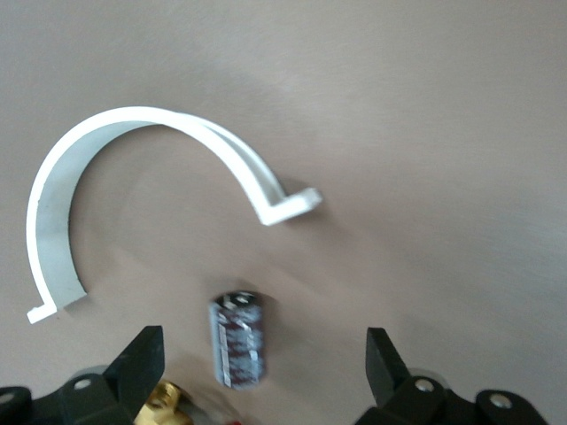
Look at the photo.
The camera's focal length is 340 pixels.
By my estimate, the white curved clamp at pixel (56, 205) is 21.3 cm from the camera.
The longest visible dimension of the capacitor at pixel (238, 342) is 5.3 cm.
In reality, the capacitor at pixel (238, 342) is 2.9 cm wide.
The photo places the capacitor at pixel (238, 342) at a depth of 18.7 cm.
